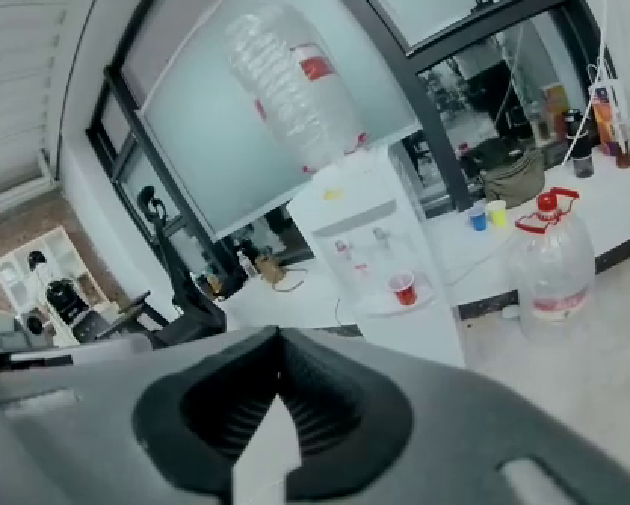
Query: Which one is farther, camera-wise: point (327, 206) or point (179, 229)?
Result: point (179, 229)
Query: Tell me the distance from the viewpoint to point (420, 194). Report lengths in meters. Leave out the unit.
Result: 1.17
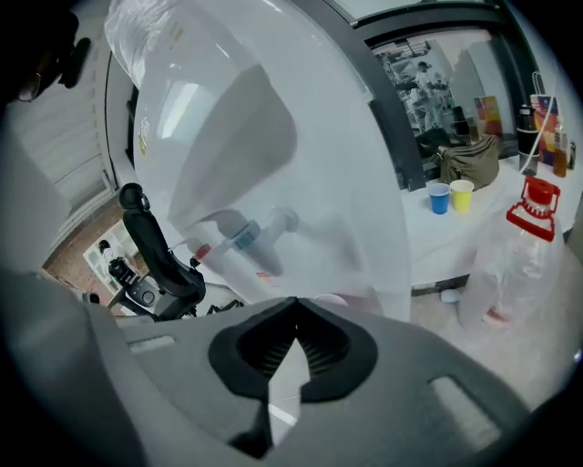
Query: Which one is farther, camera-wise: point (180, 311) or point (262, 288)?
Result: point (180, 311)
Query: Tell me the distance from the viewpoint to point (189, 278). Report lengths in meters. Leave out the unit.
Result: 0.76
